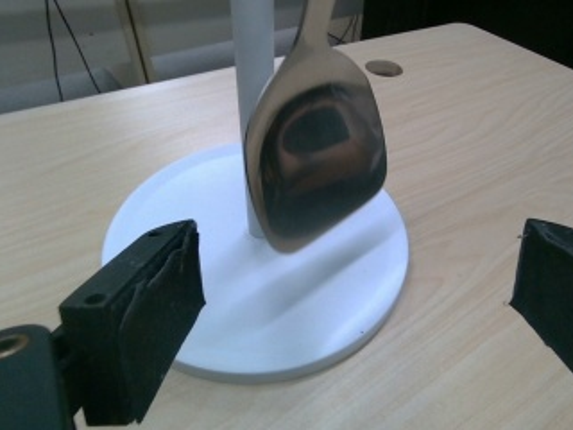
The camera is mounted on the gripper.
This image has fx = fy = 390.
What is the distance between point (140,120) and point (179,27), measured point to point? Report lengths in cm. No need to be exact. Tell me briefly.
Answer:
The distance of point (140,120) from point (179,27) is about 119 centimetres.
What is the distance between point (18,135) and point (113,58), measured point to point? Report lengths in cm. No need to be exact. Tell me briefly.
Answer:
The distance of point (18,135) from point (113,58) is about 113 centimetres.
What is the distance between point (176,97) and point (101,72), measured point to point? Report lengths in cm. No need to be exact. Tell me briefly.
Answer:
The distance of point (176,97) from point (101,72) is about 120 centimetres.
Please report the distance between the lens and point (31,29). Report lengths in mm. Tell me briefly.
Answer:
The z-distance from the camera to point (31,29) is 1185 millimetres.
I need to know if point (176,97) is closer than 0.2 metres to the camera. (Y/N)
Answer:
N
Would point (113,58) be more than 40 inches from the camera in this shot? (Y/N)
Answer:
Y
